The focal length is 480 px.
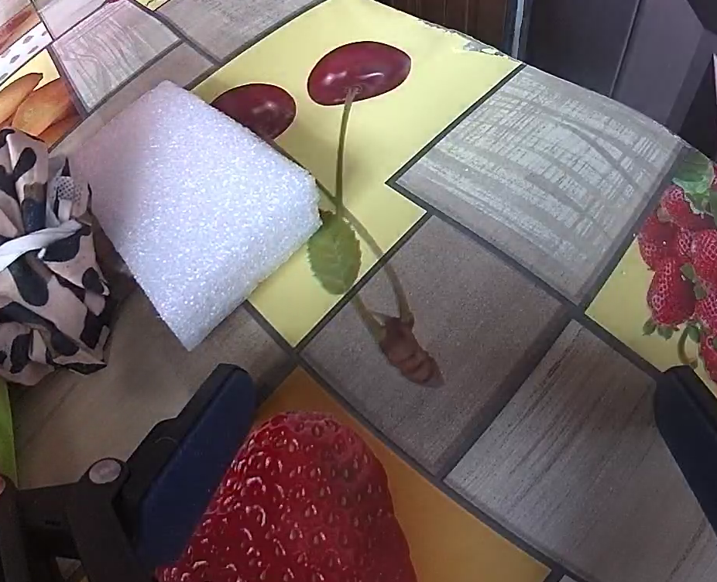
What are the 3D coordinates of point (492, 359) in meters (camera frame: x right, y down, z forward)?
(0.032, 0.017, 0.112)

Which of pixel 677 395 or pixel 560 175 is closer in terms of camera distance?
pixel 677 395

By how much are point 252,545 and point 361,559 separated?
2.6 cm

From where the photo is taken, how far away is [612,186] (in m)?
0.12

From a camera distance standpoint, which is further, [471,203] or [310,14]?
[310,14]

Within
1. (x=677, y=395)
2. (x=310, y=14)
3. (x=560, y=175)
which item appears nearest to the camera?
(x=677, y=395)

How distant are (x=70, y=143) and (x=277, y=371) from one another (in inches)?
5.83

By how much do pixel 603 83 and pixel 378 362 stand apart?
39.4 centimetres

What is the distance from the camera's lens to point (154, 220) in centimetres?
12.1

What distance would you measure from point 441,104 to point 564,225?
0.06 m

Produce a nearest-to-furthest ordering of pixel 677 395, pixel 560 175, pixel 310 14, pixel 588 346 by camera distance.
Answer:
pixel 677 395
pixel 588 346
pixel 560 175
pixel 310 14

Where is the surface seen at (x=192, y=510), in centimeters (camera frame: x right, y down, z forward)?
(-3.4, 4.3, 8.3)

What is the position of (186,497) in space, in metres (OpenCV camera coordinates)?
(-0.034, 0.040, 0.082)

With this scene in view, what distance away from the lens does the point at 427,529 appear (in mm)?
98

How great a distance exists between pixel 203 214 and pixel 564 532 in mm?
116

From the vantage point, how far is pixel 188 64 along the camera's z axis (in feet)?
0.61

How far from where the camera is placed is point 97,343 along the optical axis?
12.4 centimetres

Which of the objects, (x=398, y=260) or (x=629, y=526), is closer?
(x=629, y=526)

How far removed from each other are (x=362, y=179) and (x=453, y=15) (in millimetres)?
247

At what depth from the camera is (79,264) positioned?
0.353 feet

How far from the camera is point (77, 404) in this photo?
0.12m

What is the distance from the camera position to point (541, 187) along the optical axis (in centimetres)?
12.9

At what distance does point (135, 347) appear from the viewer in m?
0.13
